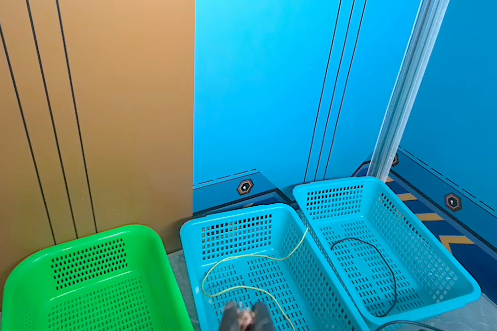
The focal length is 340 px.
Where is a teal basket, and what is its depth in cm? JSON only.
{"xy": [353, 210], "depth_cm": 91.7}
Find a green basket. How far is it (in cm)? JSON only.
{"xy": [93, 291], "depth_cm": 67.1}
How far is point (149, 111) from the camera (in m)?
0.613
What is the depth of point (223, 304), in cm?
67.5
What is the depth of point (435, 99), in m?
0.862
